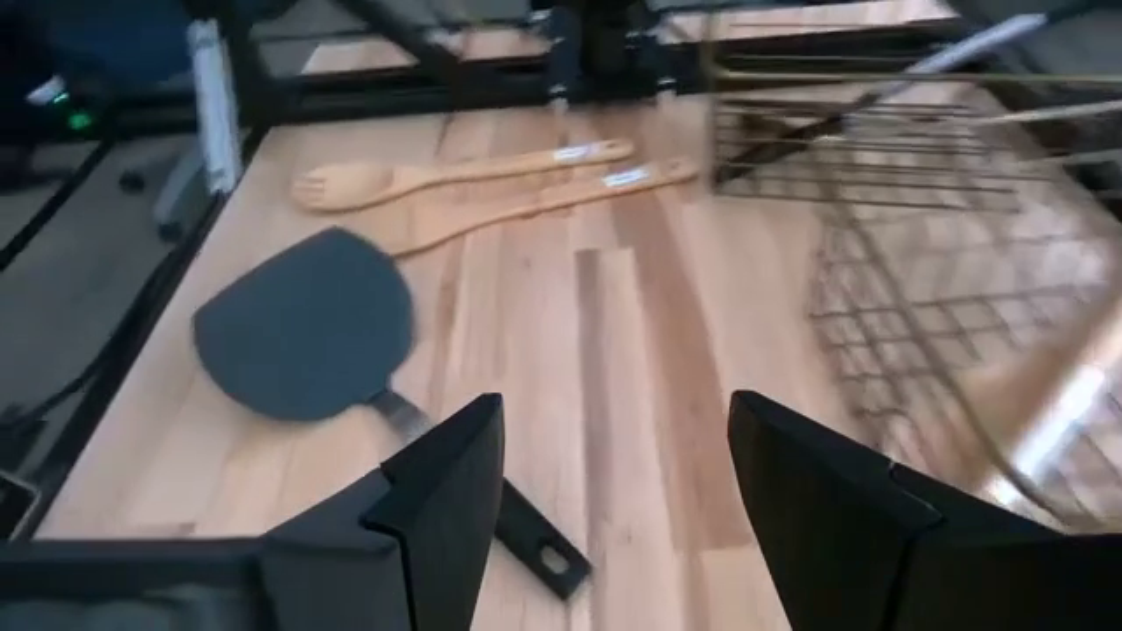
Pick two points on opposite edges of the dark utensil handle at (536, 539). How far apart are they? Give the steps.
Actual span ≈ 2.3 cm
Edges: (518, 558), (551, 524)
Span in pixels = √((551 − 518)² + (558 − 524)²) = 47 px
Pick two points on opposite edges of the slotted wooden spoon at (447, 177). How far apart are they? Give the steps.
Actual span ≈ 27.3 cm
Edges: (291, 191), (595, 164)
Span in pixels = √((595 − 291)² + (191 − 164)²) = 305 px
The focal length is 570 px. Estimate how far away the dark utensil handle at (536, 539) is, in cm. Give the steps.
Depth = focal length × actual span / span in pixels = 570 × 2.3 / 47 = 27.9 cm
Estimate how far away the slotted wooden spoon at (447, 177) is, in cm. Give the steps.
Depth = focal length × actual span / span in pixels = 570 × 27.3 / 305 = 51.0 cm
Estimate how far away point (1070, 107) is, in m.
0.462
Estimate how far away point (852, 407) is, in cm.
33.5
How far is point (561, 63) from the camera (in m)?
0.566
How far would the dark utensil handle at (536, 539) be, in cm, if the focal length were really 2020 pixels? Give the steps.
Depth = focal length × actual span / span in pixels = 2020 × 2.3 / 47 = 98.9 cm
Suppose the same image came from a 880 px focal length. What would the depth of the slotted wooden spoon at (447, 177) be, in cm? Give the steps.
Depth = focal length × actual span / span in pixels = 880 × 27.3 / 305 = 78.8 cm
